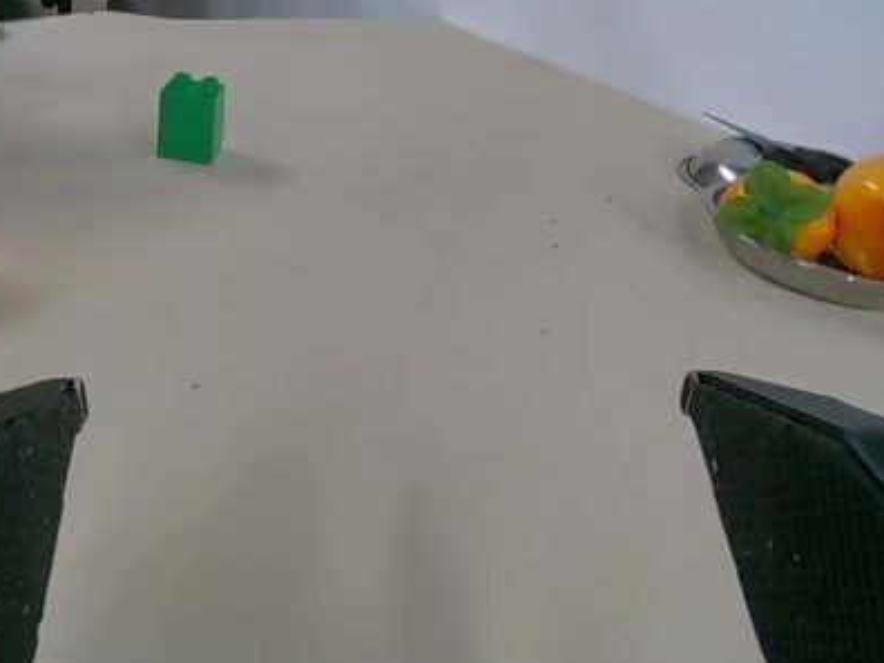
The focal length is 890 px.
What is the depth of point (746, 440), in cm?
9.2
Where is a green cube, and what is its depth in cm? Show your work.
Location: (190, 103)
Edge pixels: (187, 160), (194, 78)
Apparent size = √((194 − 187)² + (160 − 78)²) = 82 px
Physical size ≈ 4.4 cm
Depth = focal length × physical size / apparent size = 890 × 4.4 / 82 = 47.8 cm
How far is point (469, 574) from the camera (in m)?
0.246
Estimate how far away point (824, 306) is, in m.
0.446
